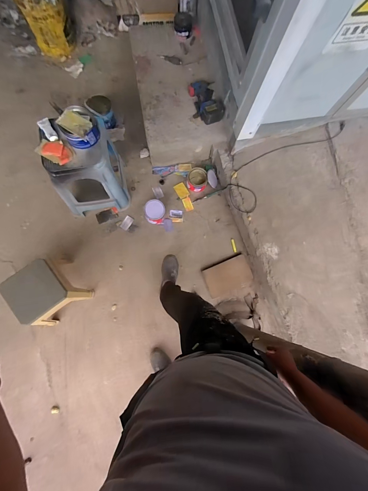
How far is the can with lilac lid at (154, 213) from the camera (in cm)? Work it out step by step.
Edge pixels: (154, 198), (154, 224)
Real size parallel to the image plane: about 16.1 cm
Apparent size = 224 - 198 = 26 px
Focal length: about 240 px
Distance = focal length * real size / apparent size = 240 * 16.1 / 26 = 148.6 cm
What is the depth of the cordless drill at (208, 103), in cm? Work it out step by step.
Edge pixels: (206, 81), (206, 124)
Real size parallel to the image plane: about 26.2 cm
Apparent size = 124 - 81 = 43 px
Distance = focal length * real size / apparent size = 240 * 26.2 / 43 = 146.2 cm
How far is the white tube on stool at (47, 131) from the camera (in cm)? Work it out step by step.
Edge pixels: (41, 119), (54, 141)
Real size parallel to the image plane: about 11.5 cm
Apparent size = sqrt((54 - 41)^2 + (141 - 119)^2) = 26 px
Distance = focal length * real size / apparent size = 240 * 11.5 / 26 = 106.2 cm
